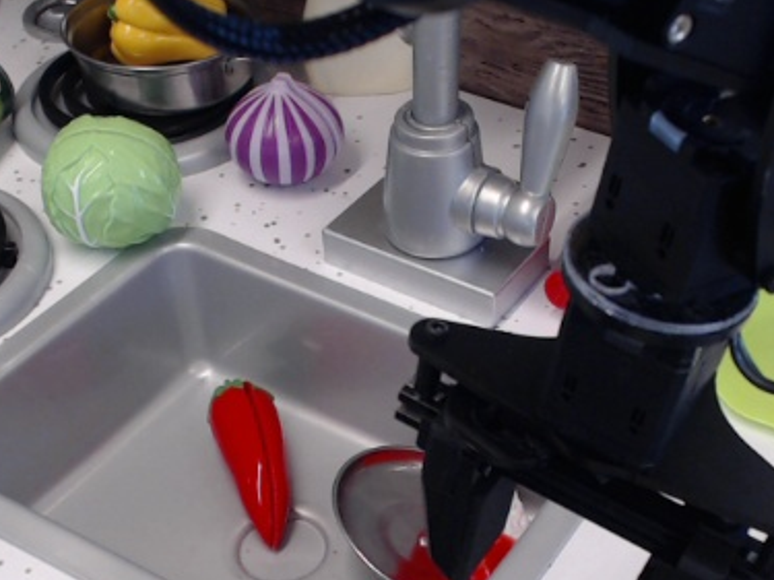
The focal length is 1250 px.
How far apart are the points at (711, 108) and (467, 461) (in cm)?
10.2
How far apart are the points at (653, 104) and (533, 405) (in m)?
0.079
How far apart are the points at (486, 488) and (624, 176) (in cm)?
10.3
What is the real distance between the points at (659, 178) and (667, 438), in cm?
6.5
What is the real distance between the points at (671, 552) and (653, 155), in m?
0.095
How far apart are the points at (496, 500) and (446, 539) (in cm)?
2.3
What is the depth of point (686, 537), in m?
0.287
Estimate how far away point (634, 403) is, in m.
0.262
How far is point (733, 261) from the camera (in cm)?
23.6
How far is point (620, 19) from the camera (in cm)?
18.4
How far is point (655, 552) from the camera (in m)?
0.286
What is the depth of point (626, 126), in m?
0.233
